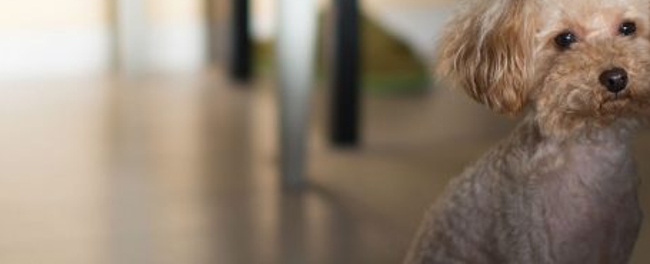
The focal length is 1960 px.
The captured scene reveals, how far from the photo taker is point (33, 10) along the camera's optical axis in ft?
11.4

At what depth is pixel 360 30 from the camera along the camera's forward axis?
2963mm

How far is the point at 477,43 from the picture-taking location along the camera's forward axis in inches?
65.2

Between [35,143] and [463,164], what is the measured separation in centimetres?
66

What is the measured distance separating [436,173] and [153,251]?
1.76ft

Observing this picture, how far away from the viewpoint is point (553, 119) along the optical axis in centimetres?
166

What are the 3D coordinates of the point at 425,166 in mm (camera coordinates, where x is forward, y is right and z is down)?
(2870, 147, 50)

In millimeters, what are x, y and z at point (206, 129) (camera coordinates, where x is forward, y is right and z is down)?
(3101, -187, -4)

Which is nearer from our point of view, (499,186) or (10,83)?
(499,186)

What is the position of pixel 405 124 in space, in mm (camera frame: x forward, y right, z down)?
(3136, 128, -11)

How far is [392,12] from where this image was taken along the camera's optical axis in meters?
3.63

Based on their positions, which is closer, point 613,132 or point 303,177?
point 613,132

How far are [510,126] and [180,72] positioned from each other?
27.2 inches

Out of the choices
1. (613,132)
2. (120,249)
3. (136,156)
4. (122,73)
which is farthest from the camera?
(122,73)

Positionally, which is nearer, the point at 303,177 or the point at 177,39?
the point at 303,177

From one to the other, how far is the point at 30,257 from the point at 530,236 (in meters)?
0.92

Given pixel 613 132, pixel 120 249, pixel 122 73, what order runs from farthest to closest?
pixel 122 73
pixel 120 249
pixel 613 132

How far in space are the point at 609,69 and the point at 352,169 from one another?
1252mm

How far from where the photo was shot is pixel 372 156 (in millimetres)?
2933

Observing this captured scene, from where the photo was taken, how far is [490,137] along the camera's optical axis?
304cm

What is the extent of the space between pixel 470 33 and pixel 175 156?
1309mm

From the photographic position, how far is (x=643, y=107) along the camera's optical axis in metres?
1.65

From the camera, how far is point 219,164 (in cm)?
288
